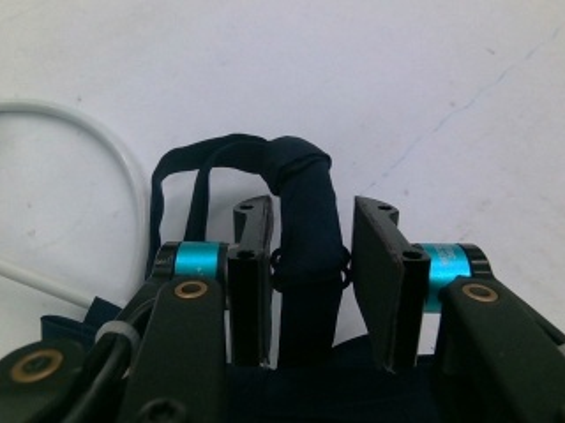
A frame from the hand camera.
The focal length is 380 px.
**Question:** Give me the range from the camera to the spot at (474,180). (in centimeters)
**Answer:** 15.6

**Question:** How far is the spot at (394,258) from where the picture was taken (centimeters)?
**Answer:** 7.3

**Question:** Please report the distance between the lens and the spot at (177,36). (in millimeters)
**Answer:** 182

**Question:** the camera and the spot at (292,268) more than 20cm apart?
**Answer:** No

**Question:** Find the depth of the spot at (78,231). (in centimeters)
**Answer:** 14.7

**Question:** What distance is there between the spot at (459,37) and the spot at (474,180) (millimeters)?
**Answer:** 76

